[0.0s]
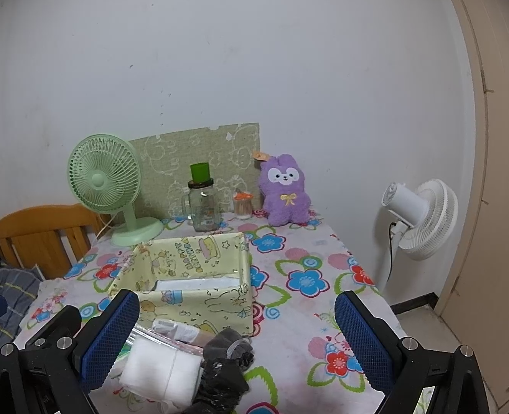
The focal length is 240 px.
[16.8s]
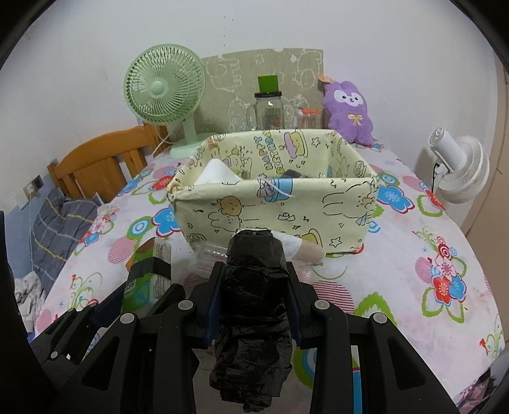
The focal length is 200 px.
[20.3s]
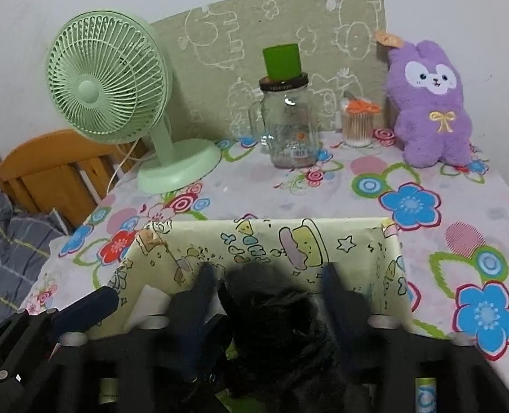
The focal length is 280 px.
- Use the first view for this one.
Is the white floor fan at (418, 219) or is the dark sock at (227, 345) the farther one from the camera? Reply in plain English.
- I think the white floor fan.
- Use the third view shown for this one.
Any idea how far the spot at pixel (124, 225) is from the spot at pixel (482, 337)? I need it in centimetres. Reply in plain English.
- 48.2 cm or so.
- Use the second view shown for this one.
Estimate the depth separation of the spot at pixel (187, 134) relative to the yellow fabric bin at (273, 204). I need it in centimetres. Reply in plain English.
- Roughly 35.0 cm farther from the camera.
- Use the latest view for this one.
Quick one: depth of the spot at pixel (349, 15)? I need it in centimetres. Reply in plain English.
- I'd estimate 37.1 cm.
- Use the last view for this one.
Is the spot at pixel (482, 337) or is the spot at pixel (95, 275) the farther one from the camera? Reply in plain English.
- The spot at pixel (95, 275) sits farther back.
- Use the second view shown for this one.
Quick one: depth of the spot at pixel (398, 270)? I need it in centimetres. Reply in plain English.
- Somewhere near 17.4 cm.
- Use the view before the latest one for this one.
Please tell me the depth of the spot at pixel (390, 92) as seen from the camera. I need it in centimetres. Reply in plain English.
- The spot at pixel (390, 92) sits about 44.8 cm away.
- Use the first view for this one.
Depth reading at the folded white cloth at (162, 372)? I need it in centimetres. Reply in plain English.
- I'd estimate 20.0 cm.
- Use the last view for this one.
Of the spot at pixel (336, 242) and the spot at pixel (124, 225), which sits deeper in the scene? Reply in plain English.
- The spot at pixel (124, 225) sits farther back.
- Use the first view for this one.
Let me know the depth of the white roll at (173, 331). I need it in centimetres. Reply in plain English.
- Estimated at 26.4 cm.
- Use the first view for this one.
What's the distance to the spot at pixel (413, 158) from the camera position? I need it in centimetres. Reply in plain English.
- Roughly 78.6 cm from the viewpoint.
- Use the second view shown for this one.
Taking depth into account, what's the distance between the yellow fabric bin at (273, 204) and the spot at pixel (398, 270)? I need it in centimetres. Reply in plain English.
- The distance is about 16.8 cm.
